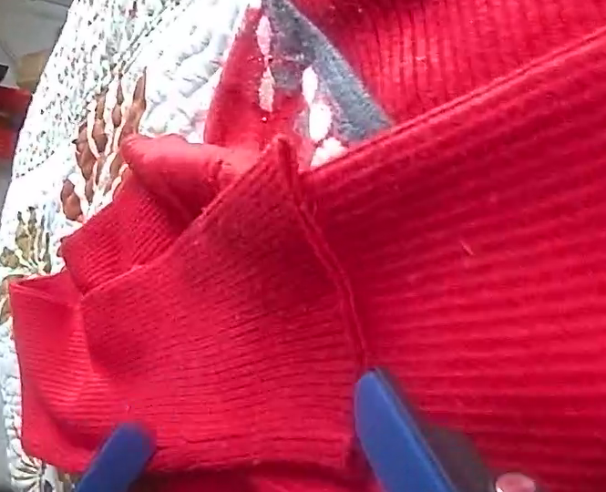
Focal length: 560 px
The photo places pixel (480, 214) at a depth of 12 cm.
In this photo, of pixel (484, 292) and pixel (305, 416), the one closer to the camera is pixel (484, 292).
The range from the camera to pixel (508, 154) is 11 cm.
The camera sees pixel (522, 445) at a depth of 10 cm.
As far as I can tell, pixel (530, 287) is 11 cm from the camera.
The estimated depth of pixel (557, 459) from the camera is 10 cm.
